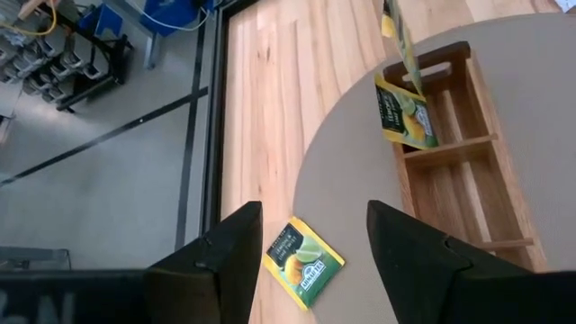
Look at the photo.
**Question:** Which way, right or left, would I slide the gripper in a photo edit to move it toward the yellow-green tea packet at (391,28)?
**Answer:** right

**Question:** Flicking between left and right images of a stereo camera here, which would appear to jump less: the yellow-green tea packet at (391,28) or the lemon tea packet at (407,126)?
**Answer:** the lemon tea packet

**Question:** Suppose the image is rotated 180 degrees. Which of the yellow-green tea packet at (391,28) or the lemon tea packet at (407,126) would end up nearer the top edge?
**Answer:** the lemon tea packet

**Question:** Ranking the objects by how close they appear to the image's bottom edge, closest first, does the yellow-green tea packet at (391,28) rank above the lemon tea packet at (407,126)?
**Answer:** no

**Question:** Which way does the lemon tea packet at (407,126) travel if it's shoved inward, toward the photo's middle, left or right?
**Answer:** left

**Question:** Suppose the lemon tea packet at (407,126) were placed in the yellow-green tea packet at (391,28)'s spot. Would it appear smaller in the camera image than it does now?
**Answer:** no

